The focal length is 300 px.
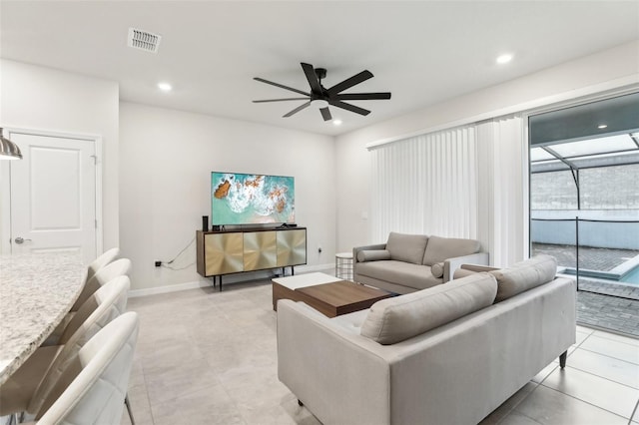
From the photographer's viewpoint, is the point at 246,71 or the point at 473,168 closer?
the point at 246,71

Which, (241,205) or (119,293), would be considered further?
(241,205)

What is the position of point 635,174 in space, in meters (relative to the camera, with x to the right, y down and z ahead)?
(4.19, -0.51, 4.02)

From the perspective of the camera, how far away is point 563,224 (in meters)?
5.81

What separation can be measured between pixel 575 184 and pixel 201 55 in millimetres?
6112

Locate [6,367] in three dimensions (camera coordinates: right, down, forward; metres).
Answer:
(-0.75, 0.37, 0.72)

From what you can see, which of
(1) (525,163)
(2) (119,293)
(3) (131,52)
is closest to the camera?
(2) (119,293)

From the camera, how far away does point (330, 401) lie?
145 cm

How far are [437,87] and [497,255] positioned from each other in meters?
2.26

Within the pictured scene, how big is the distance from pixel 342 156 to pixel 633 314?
4.71 metres

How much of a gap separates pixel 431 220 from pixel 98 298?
4.14 meters

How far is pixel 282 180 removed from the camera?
5.45m

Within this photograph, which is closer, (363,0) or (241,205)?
(363,0)

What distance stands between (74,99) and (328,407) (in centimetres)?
408

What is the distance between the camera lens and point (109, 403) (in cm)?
81

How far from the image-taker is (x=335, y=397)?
1.42 meters

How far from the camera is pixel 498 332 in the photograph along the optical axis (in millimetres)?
1597

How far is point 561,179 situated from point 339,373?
609 centimetres

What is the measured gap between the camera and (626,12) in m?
2.40

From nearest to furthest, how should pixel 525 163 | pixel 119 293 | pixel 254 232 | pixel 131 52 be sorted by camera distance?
pixel 119 293
pixel 131 52
pixel 525 163
pixel 254 232

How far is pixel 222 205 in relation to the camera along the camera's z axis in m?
4.79

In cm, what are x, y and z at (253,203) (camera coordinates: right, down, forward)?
(-112, -16, 511)

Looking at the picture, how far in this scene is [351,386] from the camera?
1.32 meters
